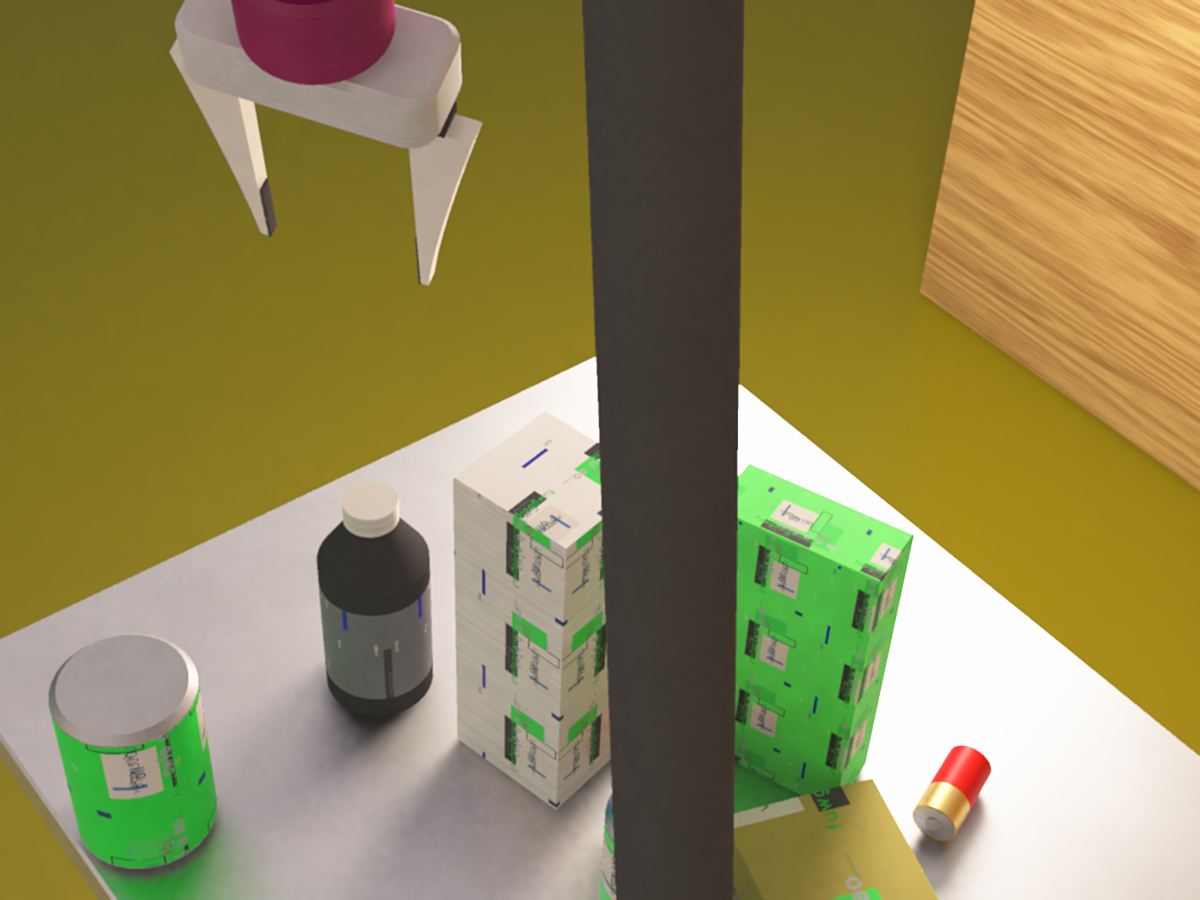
The battery at <952, 792>: more than 40 cm from the lens or not? Return a boolean.
true

Checking: how far is the surface at <94, 825> from the box at <811, 630>?
38.3 cm

Judge whether the surface at <467, 651> lies more than 200 cm away from the camera. Return a boolean.
false

What is the true 3D distance from the battery at <952, 792> to the surface at <517, 853>?
23.8 cm

Nearer to camera: the surface at <354, 596>, or the surface at <533, 249>?
the surface at <354, 596>

Is the bottle at <375, 605> more distant from the camera than 200 cm? Return a boolean.
false

the box at <811, 630> or the surface at <851, 131> nearer to camera
the box at <811, 630>

Measure the bottle at <375, 605> to the surface at <354, 596>, straight line.
1.3 cm

